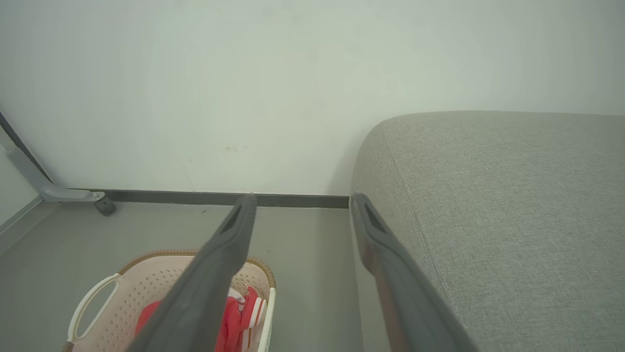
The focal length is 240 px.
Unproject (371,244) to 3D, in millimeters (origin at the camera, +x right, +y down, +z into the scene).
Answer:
(19, 17, 81)

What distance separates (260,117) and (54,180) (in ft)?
2.541

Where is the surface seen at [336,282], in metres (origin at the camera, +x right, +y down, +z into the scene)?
(0.052, 0.204, 0.552)

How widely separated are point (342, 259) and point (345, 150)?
0.272 m

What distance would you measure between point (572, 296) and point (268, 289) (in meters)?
0.365

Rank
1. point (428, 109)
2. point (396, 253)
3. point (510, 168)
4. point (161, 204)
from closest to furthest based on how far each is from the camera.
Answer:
point (396, 253) < point (510, 168) < point (428, 109) < point (161, 204)

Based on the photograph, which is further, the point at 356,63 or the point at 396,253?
the point at 356,63

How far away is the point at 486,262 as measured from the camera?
198 millimetres

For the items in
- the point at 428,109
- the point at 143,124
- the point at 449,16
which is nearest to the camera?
the point at 449,16

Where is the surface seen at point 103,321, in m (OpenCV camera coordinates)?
(-0.350, 0.211, 0.376)

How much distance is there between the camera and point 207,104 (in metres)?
0.552

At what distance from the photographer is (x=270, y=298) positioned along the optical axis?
0.365 m

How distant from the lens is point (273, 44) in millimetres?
461

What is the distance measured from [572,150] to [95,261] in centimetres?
97.8

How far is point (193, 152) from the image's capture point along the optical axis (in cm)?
64.3

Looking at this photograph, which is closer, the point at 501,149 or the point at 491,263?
the point at 491,263

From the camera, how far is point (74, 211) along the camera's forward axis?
74.9 cm

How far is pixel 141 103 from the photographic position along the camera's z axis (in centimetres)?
56.3

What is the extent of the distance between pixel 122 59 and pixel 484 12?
2.356ft

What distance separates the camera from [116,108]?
0.573 meters

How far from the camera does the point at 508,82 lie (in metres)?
0.459

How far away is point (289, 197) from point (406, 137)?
0.414 meters
